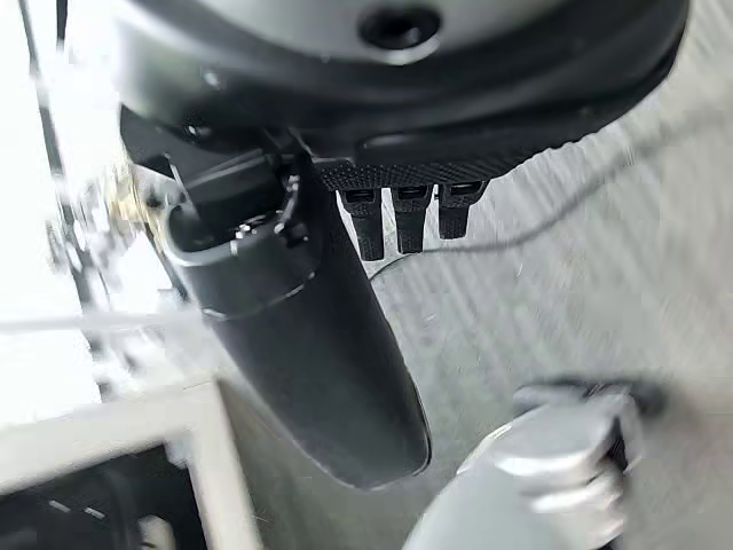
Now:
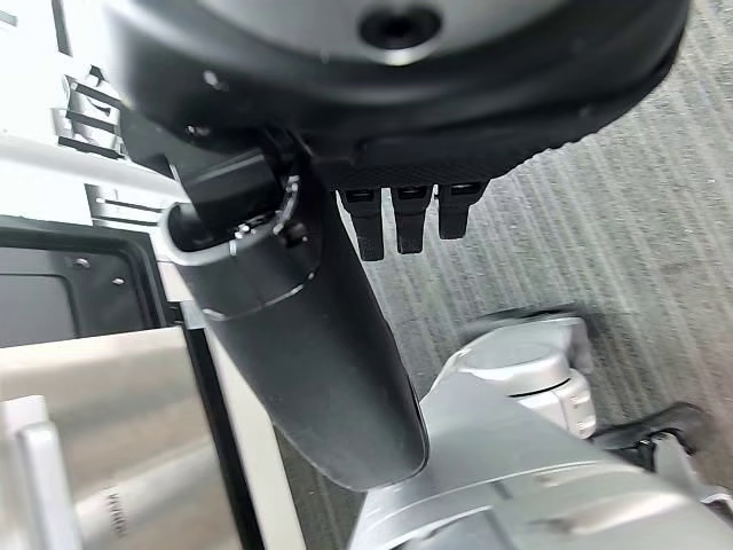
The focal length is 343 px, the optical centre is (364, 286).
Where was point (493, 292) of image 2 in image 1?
[497, 412]
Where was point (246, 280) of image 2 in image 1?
on the gripper
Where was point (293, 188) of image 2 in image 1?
on the gripper
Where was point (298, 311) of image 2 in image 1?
on the gripper
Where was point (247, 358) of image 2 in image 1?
on the gripper
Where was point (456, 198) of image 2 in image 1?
on the gripper
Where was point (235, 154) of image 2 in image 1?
on the gripper
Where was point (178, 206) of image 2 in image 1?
on the gripper
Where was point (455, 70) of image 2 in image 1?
on the gripper
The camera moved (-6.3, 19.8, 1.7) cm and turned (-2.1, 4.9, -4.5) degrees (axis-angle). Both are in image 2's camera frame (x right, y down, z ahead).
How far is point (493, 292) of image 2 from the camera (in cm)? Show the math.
Same point in image 1: (497, 412)
Lens distortion: small
With the camera's turn undone = (497, 412) rotated by (2.1, -4.9, 4.5) degrees = (454, 403)
Parallax in y = 403 - 292 = 111 px
Pixels from centre = 403 - 286 = 117 px
Depth = (focal length · move down - pixels from centre · move ahead) / parallax = (343 · 19.8 - 117 · 1.7) / 111 = (6791.4 - 198.9) / 111 = 6592.5 / 111 = 59.4 cm
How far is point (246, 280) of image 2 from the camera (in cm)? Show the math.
Same point in image 1: it moves with the camera, so can't triangulate
Depth ≈ 6.5 cm
